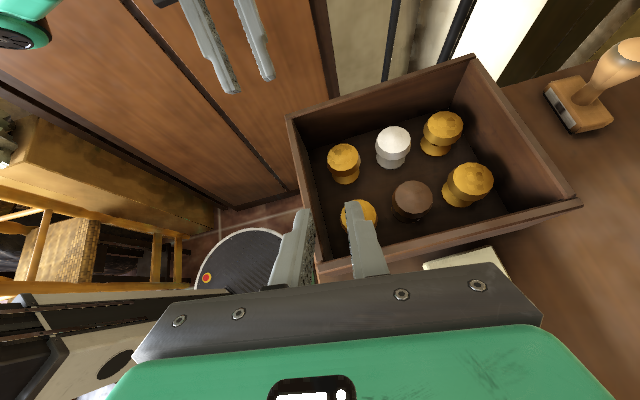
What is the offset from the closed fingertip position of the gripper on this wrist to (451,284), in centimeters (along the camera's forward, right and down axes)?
(-9.8, 3.1, 1.2)

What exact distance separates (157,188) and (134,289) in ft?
1.55

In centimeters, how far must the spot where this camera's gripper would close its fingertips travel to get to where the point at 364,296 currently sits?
9.8

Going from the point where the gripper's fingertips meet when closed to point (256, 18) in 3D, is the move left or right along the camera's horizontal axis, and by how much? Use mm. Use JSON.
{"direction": "left", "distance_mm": 57}

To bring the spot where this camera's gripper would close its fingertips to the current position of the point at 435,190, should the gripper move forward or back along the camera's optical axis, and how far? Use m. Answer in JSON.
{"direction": "forward", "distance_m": 0.074}

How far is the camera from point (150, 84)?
62.5 centimetres

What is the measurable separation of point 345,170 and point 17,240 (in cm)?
152.3

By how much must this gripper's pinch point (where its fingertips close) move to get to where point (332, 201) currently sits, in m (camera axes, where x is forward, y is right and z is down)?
(0.092, 0.007, -0.011)

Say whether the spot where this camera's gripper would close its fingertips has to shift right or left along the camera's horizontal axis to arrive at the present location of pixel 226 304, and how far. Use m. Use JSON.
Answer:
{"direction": "left", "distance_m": 0.039}

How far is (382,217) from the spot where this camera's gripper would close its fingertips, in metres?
0.10

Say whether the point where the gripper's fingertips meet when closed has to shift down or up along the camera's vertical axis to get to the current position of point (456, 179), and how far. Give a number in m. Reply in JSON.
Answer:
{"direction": "up", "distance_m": 0.030}

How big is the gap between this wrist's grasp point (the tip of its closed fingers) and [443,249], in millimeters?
135

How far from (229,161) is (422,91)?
3.041 ft

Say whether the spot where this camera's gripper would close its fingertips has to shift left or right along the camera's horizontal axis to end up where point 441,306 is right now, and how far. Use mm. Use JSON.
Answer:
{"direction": "right", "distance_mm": 25}

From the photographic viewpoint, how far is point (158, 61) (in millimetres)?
576

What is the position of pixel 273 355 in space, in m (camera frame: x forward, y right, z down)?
(0.057, -0.012, 0.039)

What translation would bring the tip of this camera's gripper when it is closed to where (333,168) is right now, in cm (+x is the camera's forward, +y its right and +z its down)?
(6.5, 0.7, -4.4)

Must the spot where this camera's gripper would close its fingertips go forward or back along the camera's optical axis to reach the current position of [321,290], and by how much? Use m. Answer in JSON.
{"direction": "back", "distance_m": 0.090}

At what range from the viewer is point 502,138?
0.20 m

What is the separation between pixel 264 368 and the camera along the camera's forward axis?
0.179ft
